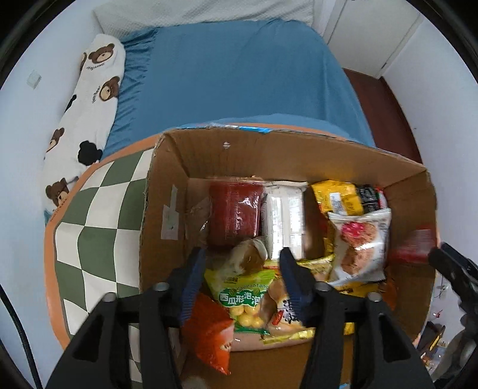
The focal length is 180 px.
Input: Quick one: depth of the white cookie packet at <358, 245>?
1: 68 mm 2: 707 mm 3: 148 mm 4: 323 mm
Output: 3
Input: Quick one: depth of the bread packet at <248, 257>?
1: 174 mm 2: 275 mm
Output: 1
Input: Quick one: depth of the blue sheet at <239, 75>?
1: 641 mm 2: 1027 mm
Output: 1
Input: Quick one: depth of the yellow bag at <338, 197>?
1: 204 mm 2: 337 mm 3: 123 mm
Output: 1
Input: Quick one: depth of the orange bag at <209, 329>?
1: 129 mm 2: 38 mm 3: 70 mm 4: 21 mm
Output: 1
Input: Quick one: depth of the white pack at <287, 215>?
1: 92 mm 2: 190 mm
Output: 2
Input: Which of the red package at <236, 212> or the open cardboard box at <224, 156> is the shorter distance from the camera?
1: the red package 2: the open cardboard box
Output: 2
